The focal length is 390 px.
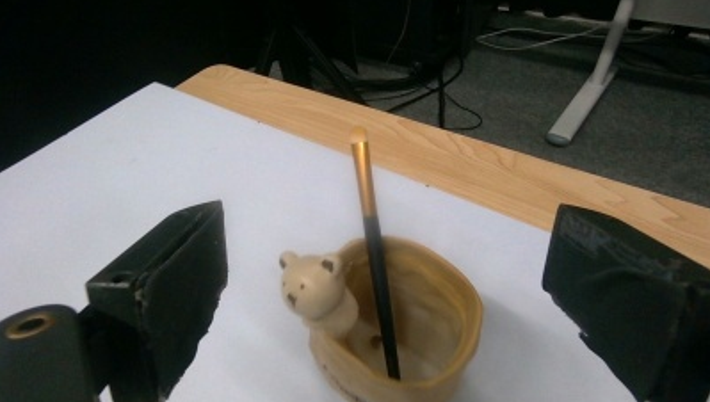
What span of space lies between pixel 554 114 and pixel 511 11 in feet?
2.832

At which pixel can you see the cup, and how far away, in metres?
(406, 338), 0.226 metres

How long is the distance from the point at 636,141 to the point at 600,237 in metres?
1.457

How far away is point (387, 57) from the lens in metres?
1.541

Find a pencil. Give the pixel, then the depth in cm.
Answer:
[372,249], 18.5 cm

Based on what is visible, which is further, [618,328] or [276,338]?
[276,338]

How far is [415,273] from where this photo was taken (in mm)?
199

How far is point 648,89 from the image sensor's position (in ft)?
4.650

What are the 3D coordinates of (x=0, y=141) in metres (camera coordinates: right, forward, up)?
(-0.793, 0.843, 0.134)

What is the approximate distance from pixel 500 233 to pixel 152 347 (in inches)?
10.16

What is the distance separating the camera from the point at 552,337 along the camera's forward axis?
8.94 inches

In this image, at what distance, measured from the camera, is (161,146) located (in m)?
0.400

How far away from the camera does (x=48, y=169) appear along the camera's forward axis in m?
0.394

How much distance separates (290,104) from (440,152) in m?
0.195

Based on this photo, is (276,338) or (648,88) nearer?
(276,338)

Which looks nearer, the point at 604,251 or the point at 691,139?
the point at 604,251

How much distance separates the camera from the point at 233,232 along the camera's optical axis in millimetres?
309

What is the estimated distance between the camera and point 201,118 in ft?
1.408

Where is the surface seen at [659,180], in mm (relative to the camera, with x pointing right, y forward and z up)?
(880, 1131, 59)
